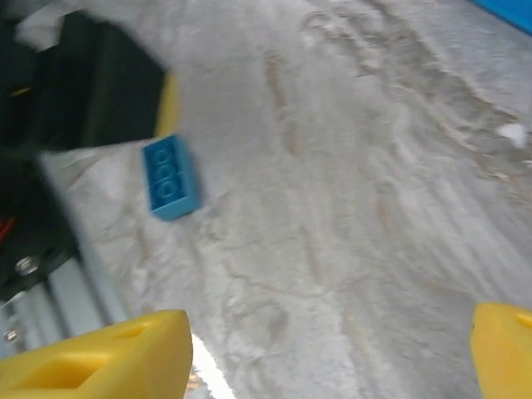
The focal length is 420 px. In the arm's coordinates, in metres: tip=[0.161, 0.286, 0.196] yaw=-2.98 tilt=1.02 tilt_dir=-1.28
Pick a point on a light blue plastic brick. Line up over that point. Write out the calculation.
Light blue plastic brick: pixel (174, 195)
Spot straight below the gripper: (395, 391)
Error right in the picture ≈ -0.150 m
Error up in the picture ≈ 0.133 m
Picture right, in the arm's axes = (cos(yaw), sin(yaw)) = (cos(-2.98), sin(-2.98)) = (-0.987, -0.161)
Picture up, in the arm's axes = (-sin(yaw), cos(yaw)) = (0.161, -0.987)
Move = error right × picture right + error up × picture up = -0.150 × (-0.987, -0.161) + 0.133 × (0.161, -0.987) = (0.169, -0.107) m
New position = tip + move = (0.161, 0.286) + (0.169, -0.107) = (0.330, 0.179) m
Length of the move = √(0.169² + (-0.107)²) = 0.200 m
Lined up to begin with (within 0.02 m)? 0.200 ≥ 0.02, so no
